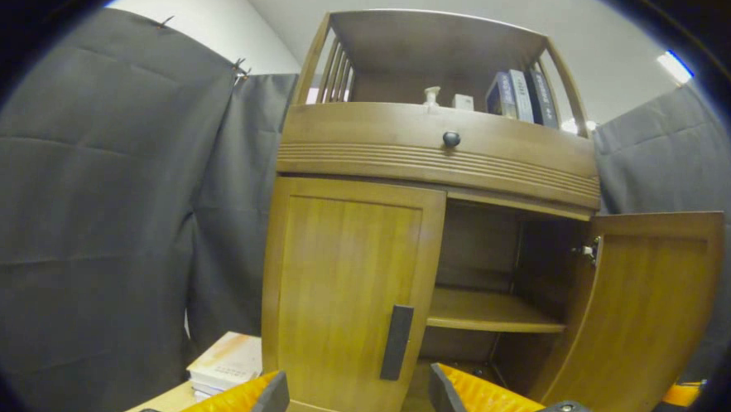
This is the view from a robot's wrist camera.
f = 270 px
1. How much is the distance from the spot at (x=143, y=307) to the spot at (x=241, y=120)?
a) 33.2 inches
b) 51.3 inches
a
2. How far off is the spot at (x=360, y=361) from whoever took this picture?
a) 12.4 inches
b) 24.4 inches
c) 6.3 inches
a
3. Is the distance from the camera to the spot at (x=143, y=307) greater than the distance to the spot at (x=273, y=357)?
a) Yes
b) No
a
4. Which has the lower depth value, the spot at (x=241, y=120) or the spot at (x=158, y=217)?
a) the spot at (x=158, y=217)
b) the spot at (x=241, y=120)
a
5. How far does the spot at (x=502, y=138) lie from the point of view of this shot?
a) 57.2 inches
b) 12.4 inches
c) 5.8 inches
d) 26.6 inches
b
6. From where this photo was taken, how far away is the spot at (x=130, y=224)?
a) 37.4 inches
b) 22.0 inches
b
